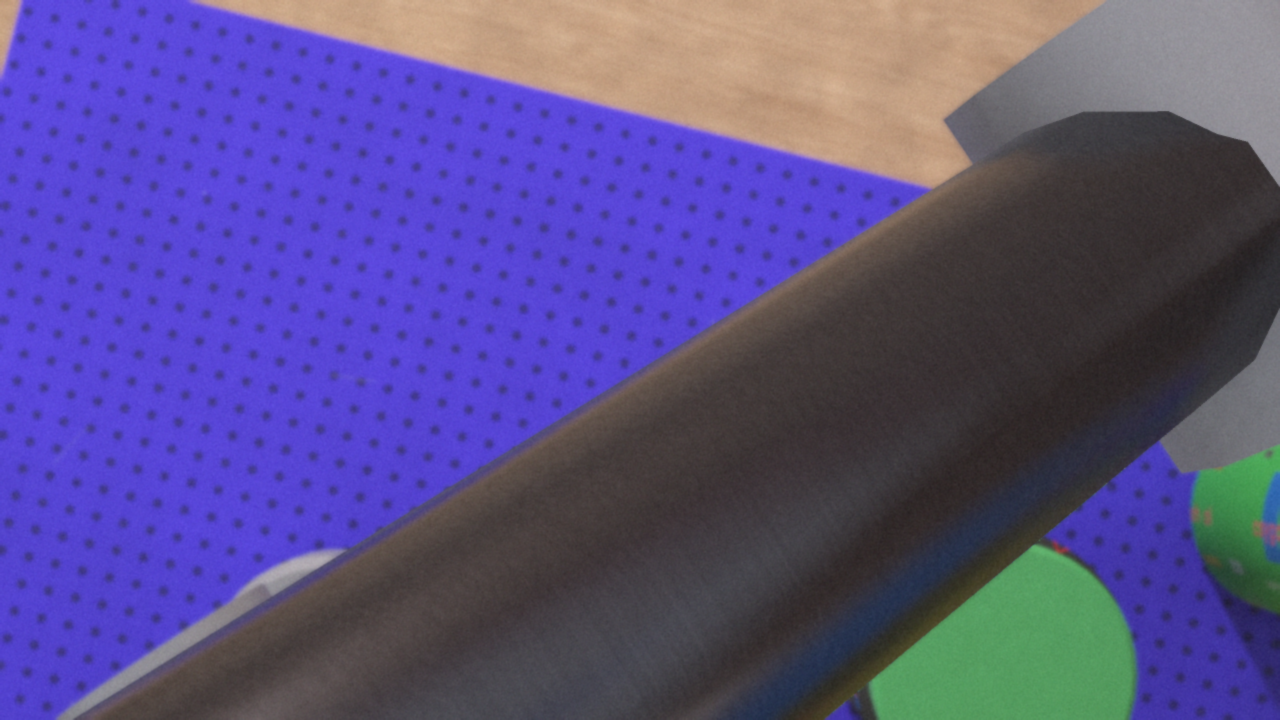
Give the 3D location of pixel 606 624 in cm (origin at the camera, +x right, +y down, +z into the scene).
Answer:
(-0.4, 2.8, 18.8)

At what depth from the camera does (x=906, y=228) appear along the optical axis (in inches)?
9.51

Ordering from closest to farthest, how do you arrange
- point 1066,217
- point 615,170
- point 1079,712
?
1. point 1066,217
2. point 1079,712
3. point 615,170

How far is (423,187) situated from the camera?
0.654 m

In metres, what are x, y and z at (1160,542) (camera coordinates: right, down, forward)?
(0.193, 0.068, 0.649)

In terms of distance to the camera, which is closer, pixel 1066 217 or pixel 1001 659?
pixel 1066 217

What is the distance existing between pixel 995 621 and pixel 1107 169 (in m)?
0.314

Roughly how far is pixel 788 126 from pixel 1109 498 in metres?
0.990

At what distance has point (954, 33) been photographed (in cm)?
160.5

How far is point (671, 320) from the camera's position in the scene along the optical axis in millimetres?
652

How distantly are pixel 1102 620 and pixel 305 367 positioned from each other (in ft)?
0.983

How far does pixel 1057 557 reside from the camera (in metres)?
0.543

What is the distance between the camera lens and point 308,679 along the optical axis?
176 mm

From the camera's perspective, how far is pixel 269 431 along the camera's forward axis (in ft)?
2.139

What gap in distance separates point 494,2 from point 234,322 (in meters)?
1.005

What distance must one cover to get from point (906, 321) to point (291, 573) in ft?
1.410

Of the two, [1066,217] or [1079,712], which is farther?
[1079,712]

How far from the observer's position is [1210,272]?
247 millimetres

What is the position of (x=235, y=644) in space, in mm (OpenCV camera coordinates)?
(-42, 30, 183)

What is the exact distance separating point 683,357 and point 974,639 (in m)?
0.345

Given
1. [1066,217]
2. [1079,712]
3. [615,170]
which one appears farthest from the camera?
[615,170]

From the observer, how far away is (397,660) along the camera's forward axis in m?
0.179

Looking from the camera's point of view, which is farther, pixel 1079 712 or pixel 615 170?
pixel 615 170
